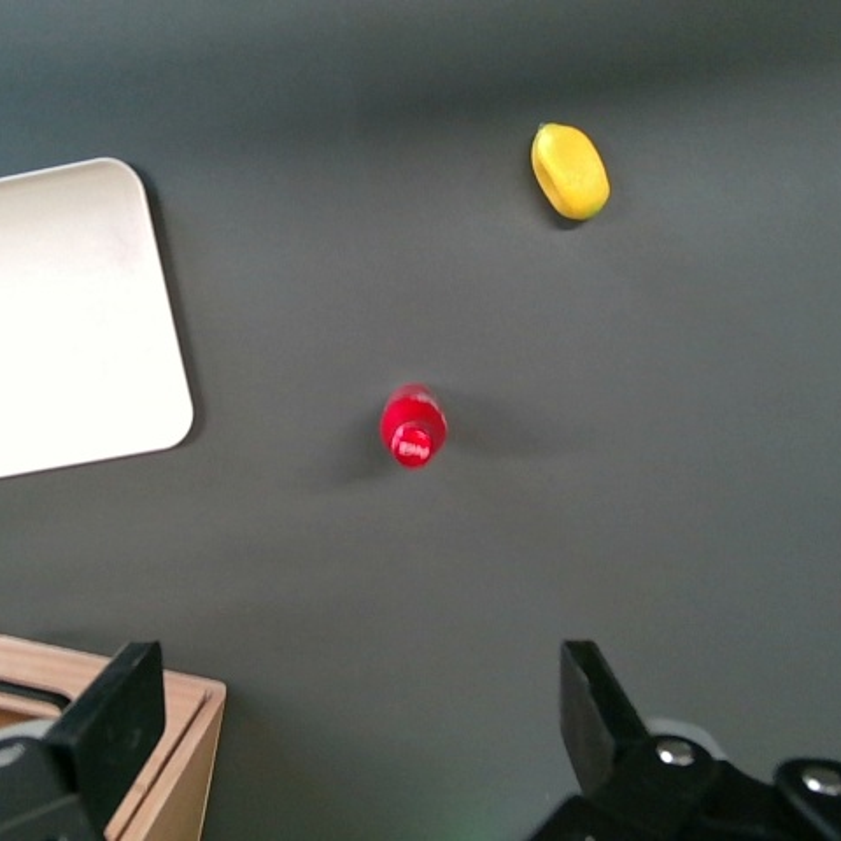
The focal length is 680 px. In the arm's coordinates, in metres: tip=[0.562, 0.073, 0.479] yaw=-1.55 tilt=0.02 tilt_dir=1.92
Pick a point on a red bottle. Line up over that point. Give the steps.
Red bottle: pixel (414, 424)
Going straight down, the gripper lands at: (392, 440)
Gap right in the image: about 0.015 m
Gap up in the image: about 0.010 m
Image right, in the arm's axes = (cos(yaw), sin(yaw)) = (cos(-1.55), sin(-1.55)) = (0.021, -1.000)
Image up, in the arm's axes = (-sin(yaw), cos(yaw)) = (1.000, 0.021)
Move = gap right * image right + gap up * image up = 0.015 * (0.021, -1.000) + 0.010 * (1.000, 0.021) = (0.010, -0.015) m
New position = tip + move = (0.562, 0.073) + (0.010, -0.015) = (0.572, 0.058) m
Length of the move = sqrt(0.010^2 + (-0.015)^2) = 0.018 m
Already lined up (within 0.02 m)? 0.018 < 0.02, so yes
